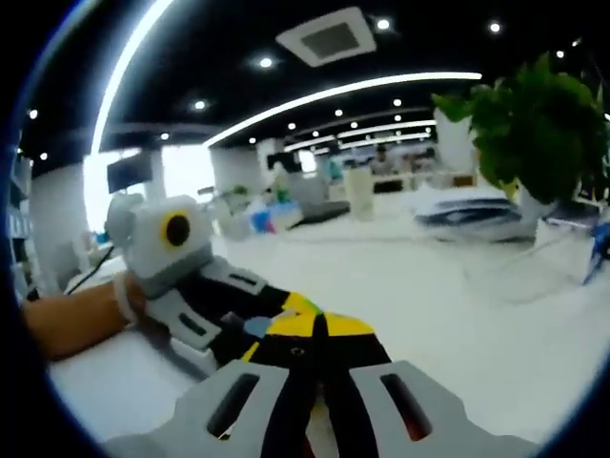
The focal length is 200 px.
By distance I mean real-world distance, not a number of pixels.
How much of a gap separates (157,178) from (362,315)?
4.906 metres

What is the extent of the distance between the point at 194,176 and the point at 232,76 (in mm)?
2753

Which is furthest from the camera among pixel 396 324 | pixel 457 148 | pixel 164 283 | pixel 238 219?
pixel 457 148

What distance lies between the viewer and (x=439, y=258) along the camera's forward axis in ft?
0.733

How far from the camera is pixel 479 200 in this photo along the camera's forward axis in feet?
1.106

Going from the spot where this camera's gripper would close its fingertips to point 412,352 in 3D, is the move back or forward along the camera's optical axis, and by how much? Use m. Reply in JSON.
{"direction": "back", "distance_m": 0.023}

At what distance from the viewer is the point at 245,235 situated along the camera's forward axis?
0.552m

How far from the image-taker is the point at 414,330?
124mm

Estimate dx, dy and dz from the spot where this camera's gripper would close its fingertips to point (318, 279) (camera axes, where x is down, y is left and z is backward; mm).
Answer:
(15, 8, -116)

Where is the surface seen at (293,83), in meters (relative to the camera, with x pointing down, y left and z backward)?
(-2.556, 0.423, -3.095)

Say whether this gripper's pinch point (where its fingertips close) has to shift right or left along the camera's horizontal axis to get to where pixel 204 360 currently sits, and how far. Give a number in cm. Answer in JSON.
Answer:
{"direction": "left", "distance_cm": 7.3}

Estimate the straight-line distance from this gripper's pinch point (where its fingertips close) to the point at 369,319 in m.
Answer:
0.049

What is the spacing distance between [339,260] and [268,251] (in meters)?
0.162

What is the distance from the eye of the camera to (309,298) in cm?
20.4

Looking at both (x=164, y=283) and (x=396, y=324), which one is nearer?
(x=164, y=283)

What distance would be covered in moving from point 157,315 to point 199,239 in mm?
68

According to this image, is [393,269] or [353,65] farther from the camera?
[353,65]

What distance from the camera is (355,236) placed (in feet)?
1.269

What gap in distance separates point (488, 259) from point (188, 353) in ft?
0.998

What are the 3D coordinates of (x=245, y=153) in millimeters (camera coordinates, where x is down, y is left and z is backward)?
(-2070, 2119, -5590)

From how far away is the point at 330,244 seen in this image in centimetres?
36.3

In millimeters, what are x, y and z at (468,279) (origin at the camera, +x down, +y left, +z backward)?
(59, -159, -161)

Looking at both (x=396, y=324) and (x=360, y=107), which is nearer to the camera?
(x=396, y=324)

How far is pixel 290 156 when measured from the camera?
12.906ft

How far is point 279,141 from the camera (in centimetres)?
541.8

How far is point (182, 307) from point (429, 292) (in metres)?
0.206

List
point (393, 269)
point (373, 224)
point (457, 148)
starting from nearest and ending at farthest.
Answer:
point (393, 269), point (373, 224), point (457, 148)
